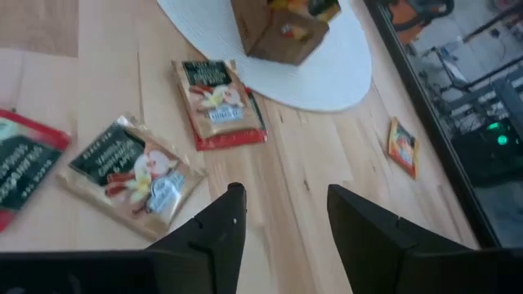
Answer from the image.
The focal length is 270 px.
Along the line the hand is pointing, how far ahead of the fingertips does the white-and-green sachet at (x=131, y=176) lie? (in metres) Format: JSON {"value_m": 0.068}
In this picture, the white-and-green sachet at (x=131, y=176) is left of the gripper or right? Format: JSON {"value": "left"}
